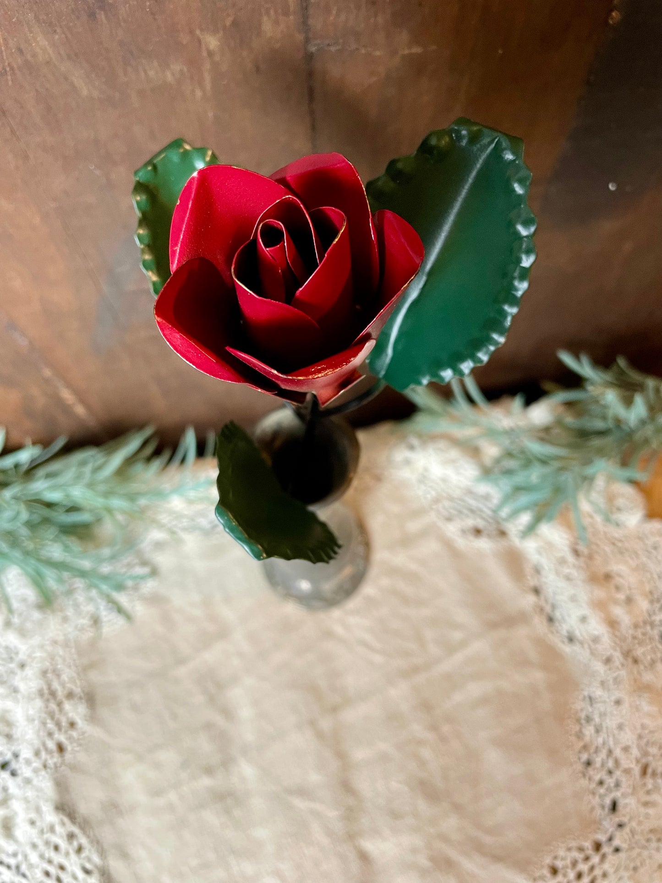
The surface at 97,347 appears at a camera distance of 378 mm.
The picture puts the vase base at a depth of 396 mm.
Along the camera's viewing axis, the rose petal at pixel 316,372 is 204 mm out.
Between the red metal rose and the green metal leaf at pixel 459,252, the one that lies farther from the camera is the green metal leaf.
The distance between the lens and the surface at 462,572 is 412 mm.
Seen from the camera, the surface at 532,514 lies at a depth of 423 mm.
